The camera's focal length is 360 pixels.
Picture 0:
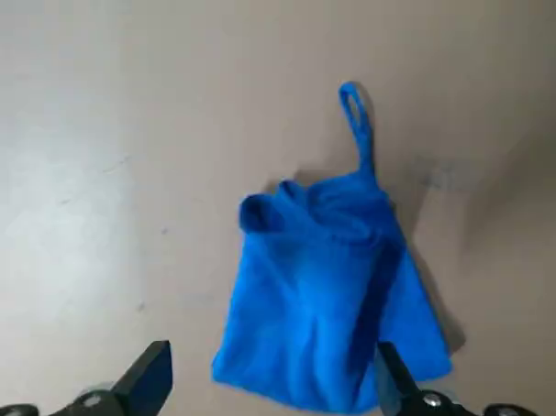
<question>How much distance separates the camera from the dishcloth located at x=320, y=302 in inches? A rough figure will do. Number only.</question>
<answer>8</answer>
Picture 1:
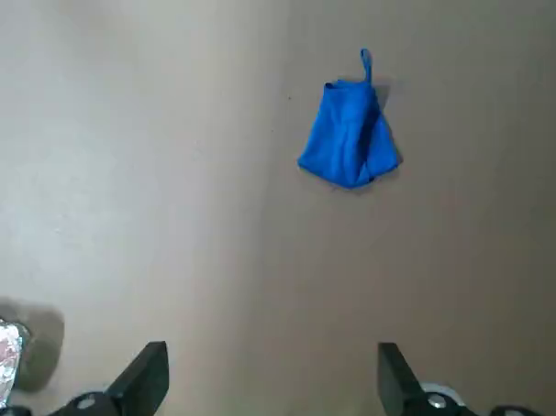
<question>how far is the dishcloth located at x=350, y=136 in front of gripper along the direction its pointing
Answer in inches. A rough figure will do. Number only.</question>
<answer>16</answer>
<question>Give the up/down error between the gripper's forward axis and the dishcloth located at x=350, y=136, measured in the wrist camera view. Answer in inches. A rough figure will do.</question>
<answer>up 5</answer>
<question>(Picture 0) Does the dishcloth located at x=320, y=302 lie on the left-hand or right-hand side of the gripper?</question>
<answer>right</answer>
